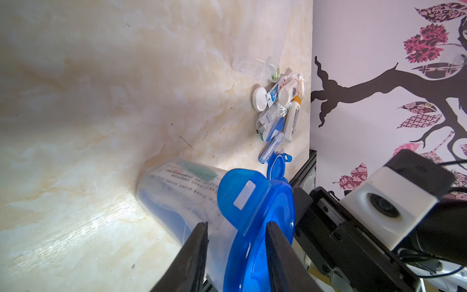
**Is the blue lid at x=255, y=201 right of the gripper or left of it?**
right

**Check the wrist cam and decide if the hand goes up or down to aim at the blue lid at x=255, y=201.**
up

